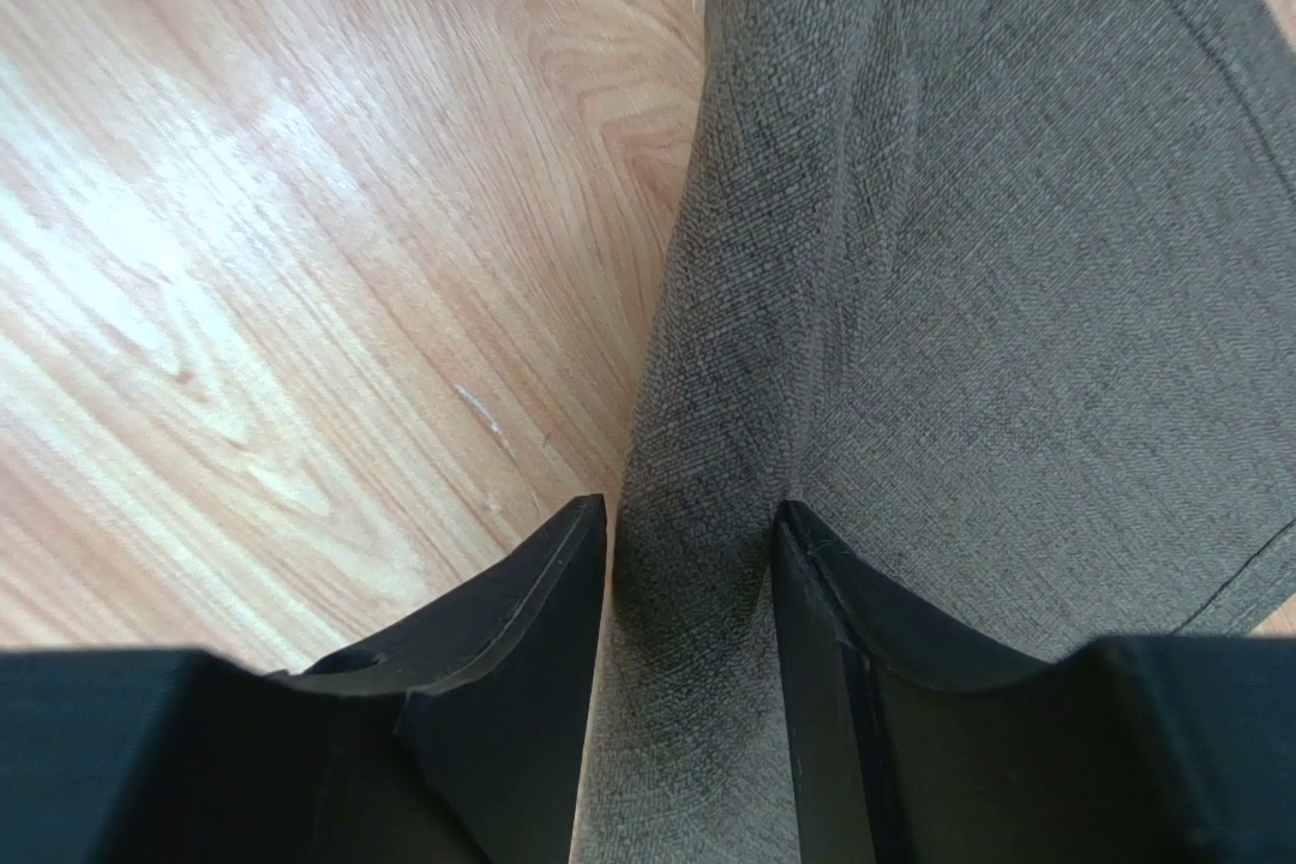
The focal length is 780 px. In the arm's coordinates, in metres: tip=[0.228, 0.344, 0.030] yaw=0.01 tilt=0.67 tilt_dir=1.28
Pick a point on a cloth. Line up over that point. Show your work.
Cloth: at (1062, 334)
Going straight down, the gripper lands at: (684, 518)
Gap right in the image ≈ 0.091 m
Gap up in the image ≈ 0.031 m
Image right, in the arm's axes = (cos(yaw), sin(yaw)) = (cos(0.01), sin(0.01)) = (1.000, 0.010)
Image up, in the arm's axes = (-sin(yaw), cos(yaw)) = (-0.010, 1.000)
Move = gap right · image right + gap up · image up = 0.091 · (1.000, 0.010) + 0.031 · (-0.010, 1.000) = (0.091, 0.032) m
New position = tip + move = (0.228, 0.344) + (0.091, 0.032) = (0.319, 0.376) m
Distance to move = √(0.091² + 0.032²) = 0.096 m
Lined up before the move (within 0.02 m)? 0.096 ≥ 0.02, so no
